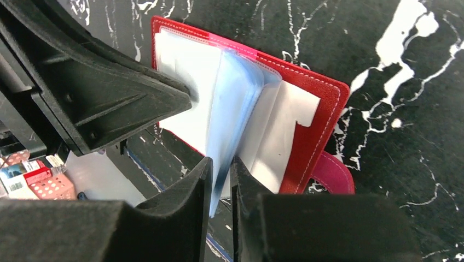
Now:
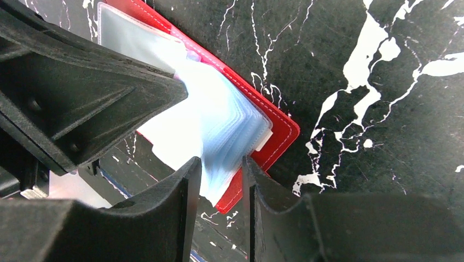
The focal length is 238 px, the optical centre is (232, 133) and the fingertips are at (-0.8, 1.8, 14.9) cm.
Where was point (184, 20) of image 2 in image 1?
[221, 1]
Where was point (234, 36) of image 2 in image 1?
[269, 15]
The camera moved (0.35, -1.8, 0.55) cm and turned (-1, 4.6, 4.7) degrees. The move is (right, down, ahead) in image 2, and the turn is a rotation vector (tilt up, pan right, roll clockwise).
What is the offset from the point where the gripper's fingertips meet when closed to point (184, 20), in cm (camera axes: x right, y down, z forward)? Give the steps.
Same point in image 1: (221, 1)
Lens distortion: small
Corrected for the turn = (221, 1) rotated by (1, -4.6, -4.7) degrees = (190, -4)
Shift in y = -4 - 20 = -24 px
Pixels from centre = -4 - 133 = -137 px
Depth = (focal length * move down - pixels from centre * move ahead) / shift = (238 * (-1.8) - (-137) * 0.55) / (-24) = (-428.4 - (-75.35)) / (-24) = -353.05 / (-24) = 14.7 cm
Right of the camera = (x - centre x) * depth / focal length = (184 - 232) * 14.7 / 238 = -3.0 cm
Down from the camera = (y - centre y) * depth / focal length = (20 - 133) * 14.7 / 238 = -7.0 cm
Offset = (right, down, depth) - fingertips = (-3.0, -7.0, 14.7) - (-0.8, 1.8, 14.9) = (-2.2, -8.8, -0.2) cm
Would closing now pinch that exact spot? no
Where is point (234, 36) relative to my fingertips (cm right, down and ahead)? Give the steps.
Same point in image 1: (269, 15)
Lens distortion: small
Corrected for the turn = (269, 15) rotated by (1, -4.6, -4.7) degrees = (240, 9)
Shift in y = 9 - 36 = -27 px
Pixels from centre = 9 - 133 = -124 px
Depth = (focal length * move down - pixels from centre * move ahead) / shift = (238 * (-1.8) - (-124) * 0.55) / (-27) = (-428.4 - (-68.2)) / (-27) = -360.2 / (-27) = 13.3 cm
Right of the camera = (x - centre x) * depth / focal length = (234 - 232) * 13.3 / 238 = 0.1 cm
Down from the camera = (y - centre y) * depth / focal length = (36 - 133) * 13.3 / 238 = -5.4 cm
Offset = (right, down, depth) - fingertips = (0.1, -5.4, 13.3) - (-0.8, 1.8, 14.9) = (0.9, -7.2, -1.6) cm
Would closing now pinch that exact spot? no
